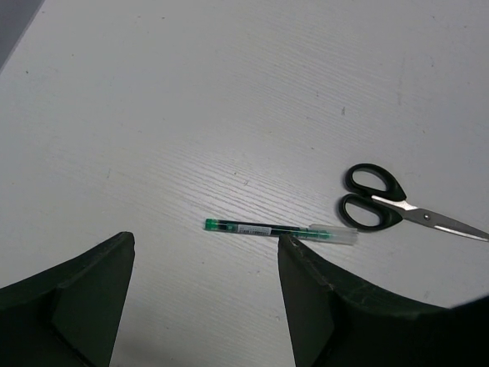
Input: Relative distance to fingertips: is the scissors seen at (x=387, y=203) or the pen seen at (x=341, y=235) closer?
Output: The answer is the pen.
